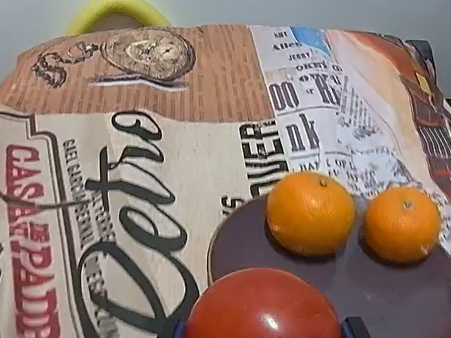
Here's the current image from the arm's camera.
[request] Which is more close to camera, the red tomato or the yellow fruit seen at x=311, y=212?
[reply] red tomato
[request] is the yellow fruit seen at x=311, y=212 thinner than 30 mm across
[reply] No
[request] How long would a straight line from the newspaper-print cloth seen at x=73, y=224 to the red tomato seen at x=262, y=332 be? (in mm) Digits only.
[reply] 252
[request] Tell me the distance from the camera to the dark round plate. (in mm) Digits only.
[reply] 266
